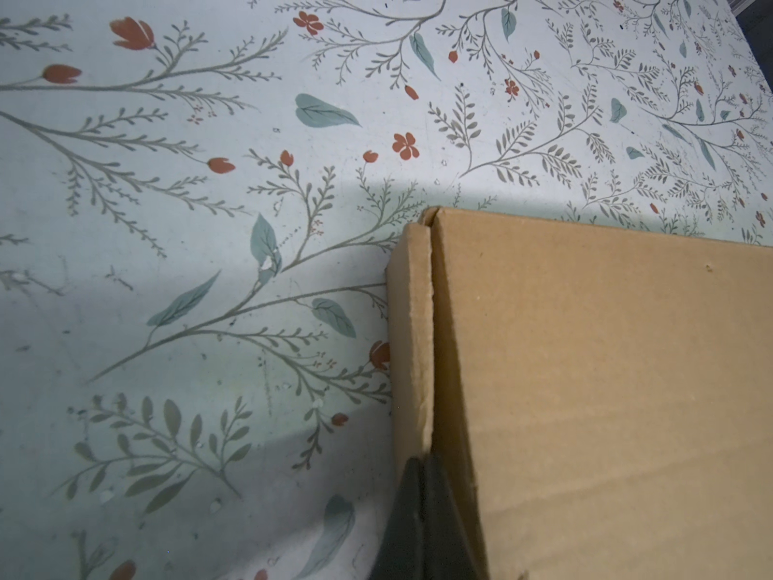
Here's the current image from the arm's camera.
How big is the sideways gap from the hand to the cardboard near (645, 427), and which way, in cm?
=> About 8.4 cm right.
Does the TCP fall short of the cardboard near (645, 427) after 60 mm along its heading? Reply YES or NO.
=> NO.
